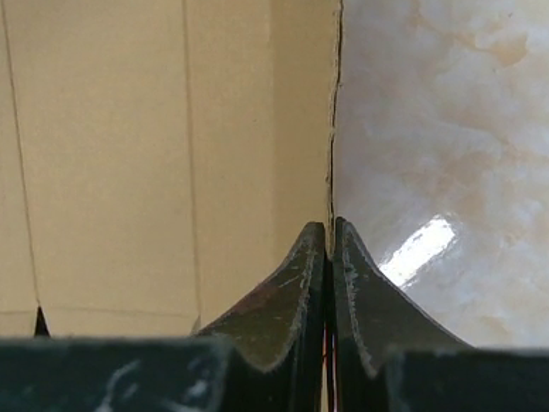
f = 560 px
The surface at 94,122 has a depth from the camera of 27.1 centimetres.
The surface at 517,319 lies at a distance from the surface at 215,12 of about 22.1 centimetres.
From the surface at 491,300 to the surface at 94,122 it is 22.2 centimetres.
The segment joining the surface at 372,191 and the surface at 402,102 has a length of 5.0 centimetres.
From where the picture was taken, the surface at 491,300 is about 29.3 centimetres away.
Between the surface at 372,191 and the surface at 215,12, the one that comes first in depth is the surface at 215,12.
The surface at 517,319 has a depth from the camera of 29.2 centimetres.
